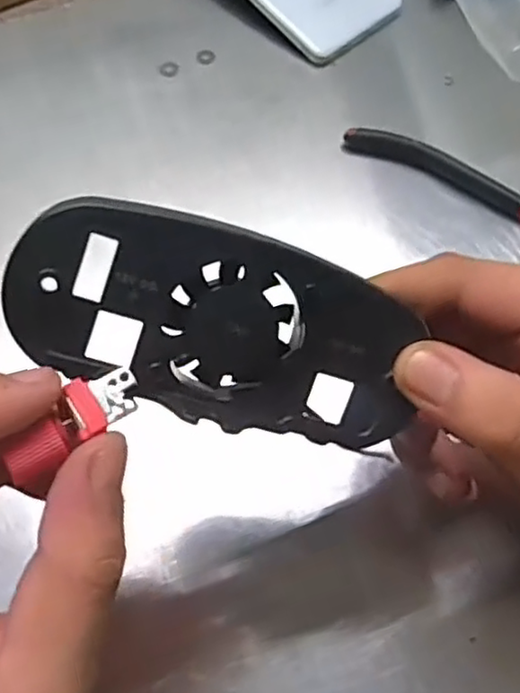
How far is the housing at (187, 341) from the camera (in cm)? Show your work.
Edges: (3, 273), (414, 411)
Physical span ≈ 11.4 cm
Apparent span = √((414 - 3)² + (411 - 273)²) = 434 px
Focal length ≈ 660 px
Depth = focal length · physical span / apparent span = 660 · 11.4 / 434 = 17.3 cm
